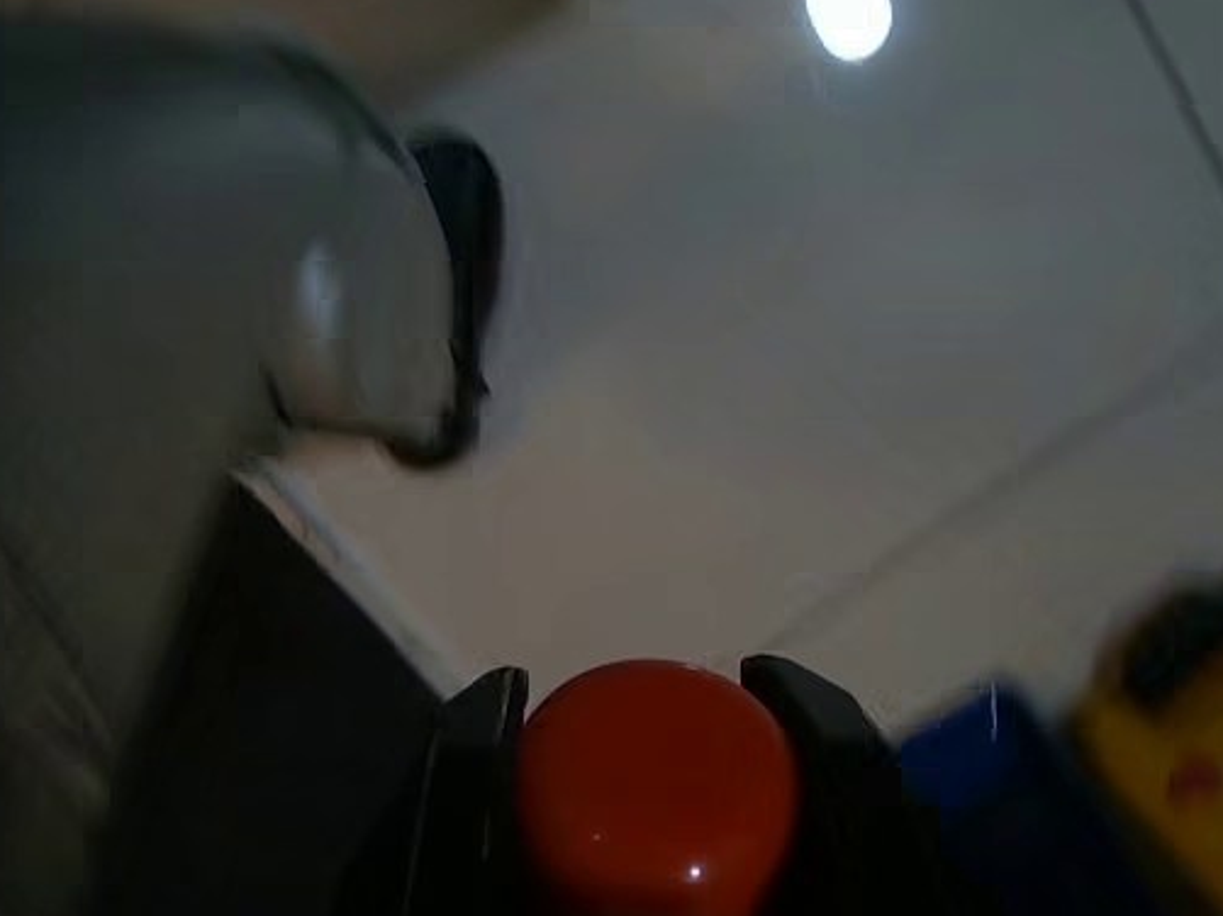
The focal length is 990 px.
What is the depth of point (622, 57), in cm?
56.3
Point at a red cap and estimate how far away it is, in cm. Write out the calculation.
Location: (656, 771)
Endpoints: (529, 855), (783, 855)
Size in pixels = 783 - 529 = 254 px
Actual size ≈ 2.0 cm
Depth = focal length × actual size / size in pixels = 990 × 2.0 / 254 = 7.8 cm
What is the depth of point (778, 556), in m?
0.657
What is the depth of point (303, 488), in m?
0.637
